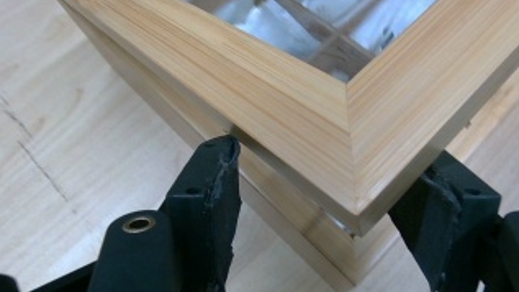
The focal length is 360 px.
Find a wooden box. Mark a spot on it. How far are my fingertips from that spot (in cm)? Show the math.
Where the fingertips would meet: at (307, 157), depth: about 10.8 cm
Wooden box: at (342, 138), depth: about 8.9 cm
Ahead = object depth - fingertip depth = 8.9 - 10.8 = -1.9 cm
Right of the fingertips: about 0.8 cm
Down from the fingertips: about -0.4 cm
Distance = sqrt(ahead^2 + right^2 + down^2) = sqrt((-1.9)^2 + 0.8^2 + (-0.4)^2) = 2.1 cm
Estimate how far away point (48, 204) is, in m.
0.225
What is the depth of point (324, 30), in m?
0.169
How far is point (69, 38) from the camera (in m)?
0.276
